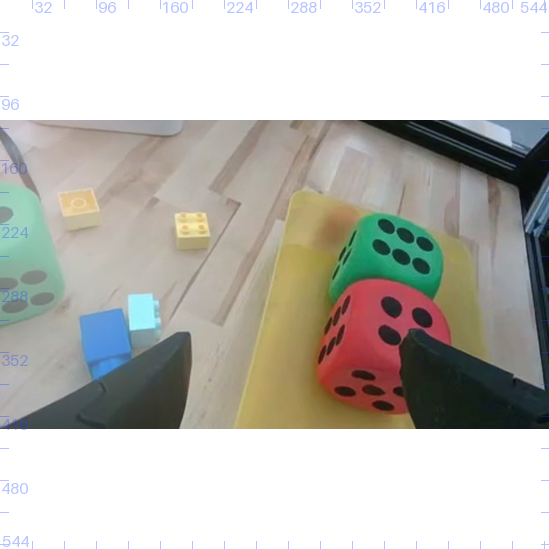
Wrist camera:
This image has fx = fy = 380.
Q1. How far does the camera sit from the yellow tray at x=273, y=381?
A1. 31.8 centimeters

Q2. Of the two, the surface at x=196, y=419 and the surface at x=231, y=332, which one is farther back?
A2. the surface at x=231, y=332

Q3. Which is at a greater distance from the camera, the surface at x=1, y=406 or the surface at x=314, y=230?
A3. the surface at x=314, y=230

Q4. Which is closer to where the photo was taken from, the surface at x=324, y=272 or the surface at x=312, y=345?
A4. the surface at x=312, y=345

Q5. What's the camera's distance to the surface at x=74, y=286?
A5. 32.2 centimeters

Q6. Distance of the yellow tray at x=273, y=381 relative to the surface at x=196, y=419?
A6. 7.0 centimeters

